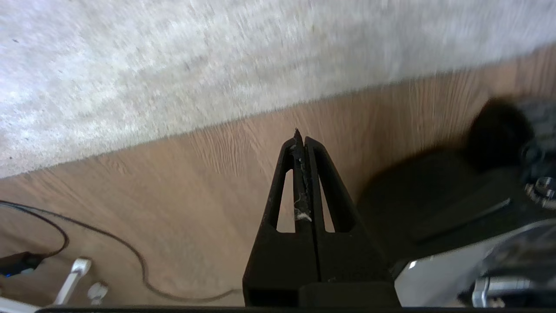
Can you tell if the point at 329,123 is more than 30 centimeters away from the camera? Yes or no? yes
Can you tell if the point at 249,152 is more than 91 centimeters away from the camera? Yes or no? no
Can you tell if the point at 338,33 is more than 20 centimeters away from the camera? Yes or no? yes
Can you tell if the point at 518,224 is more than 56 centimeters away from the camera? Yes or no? no
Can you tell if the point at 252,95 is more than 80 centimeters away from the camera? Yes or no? no
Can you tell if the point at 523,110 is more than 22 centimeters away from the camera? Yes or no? yes
